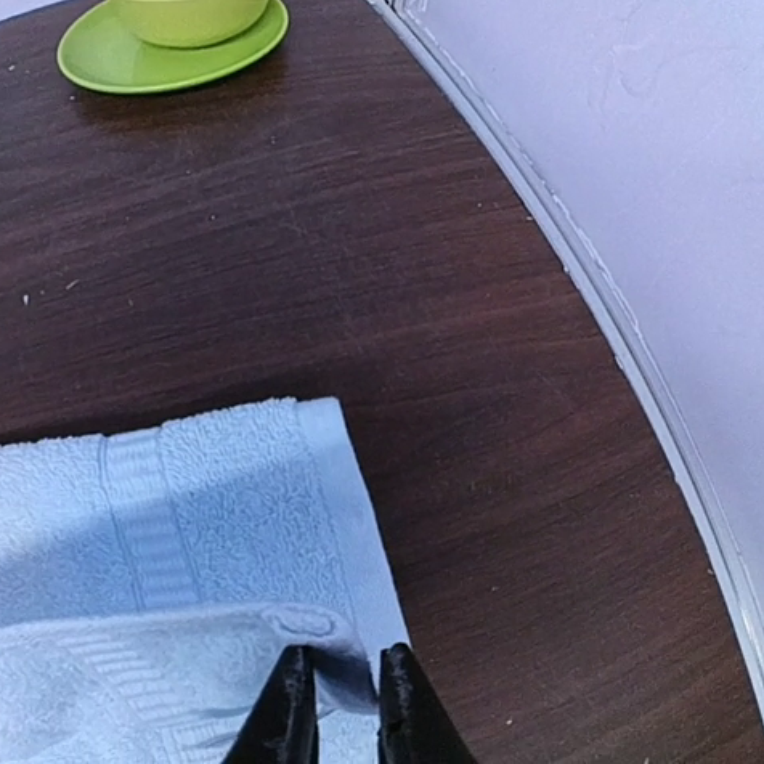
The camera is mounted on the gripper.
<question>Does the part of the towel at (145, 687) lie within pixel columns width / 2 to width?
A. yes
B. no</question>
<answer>B</answer>
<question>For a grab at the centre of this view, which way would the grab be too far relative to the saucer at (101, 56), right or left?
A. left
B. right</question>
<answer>B</answer>
